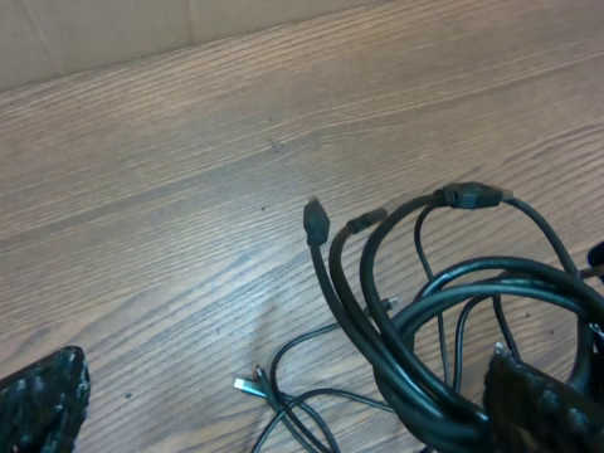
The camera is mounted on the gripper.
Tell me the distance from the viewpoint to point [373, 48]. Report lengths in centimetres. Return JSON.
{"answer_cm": 49.7}
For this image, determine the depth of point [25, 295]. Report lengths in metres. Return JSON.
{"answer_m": 0.341}
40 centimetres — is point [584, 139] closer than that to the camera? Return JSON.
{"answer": false}
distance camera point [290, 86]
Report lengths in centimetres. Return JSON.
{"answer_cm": 46.0}
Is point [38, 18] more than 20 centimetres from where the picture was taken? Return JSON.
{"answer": true}
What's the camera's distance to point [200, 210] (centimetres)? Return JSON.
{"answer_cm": 39.0}
